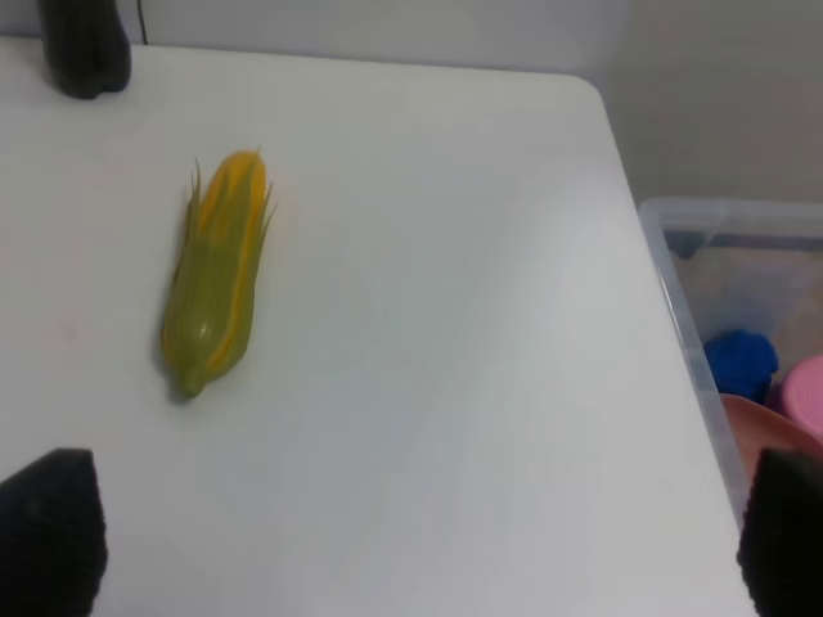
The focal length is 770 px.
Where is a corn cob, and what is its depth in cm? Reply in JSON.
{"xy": [216, 271], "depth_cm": 46.0}
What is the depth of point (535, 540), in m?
0.422
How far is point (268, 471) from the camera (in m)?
0.432
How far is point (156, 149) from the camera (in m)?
0.579
